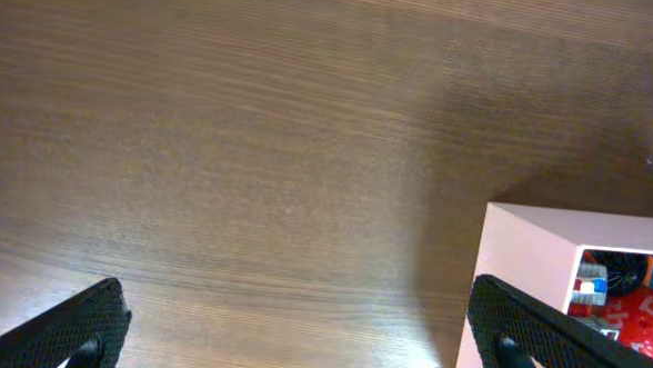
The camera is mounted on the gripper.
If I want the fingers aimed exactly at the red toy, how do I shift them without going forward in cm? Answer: right by 25.4 centimetres; down by 14.9 centimetres
